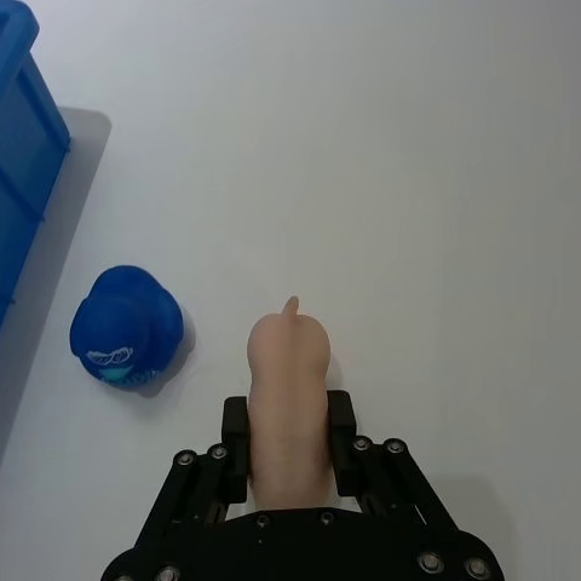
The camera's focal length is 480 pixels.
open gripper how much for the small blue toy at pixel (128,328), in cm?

4.2 centimetres

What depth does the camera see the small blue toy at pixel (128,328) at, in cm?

17.6 centimetres

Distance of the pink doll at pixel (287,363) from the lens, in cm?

16.9 centimetres

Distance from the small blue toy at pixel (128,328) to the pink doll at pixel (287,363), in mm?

60 millimetres

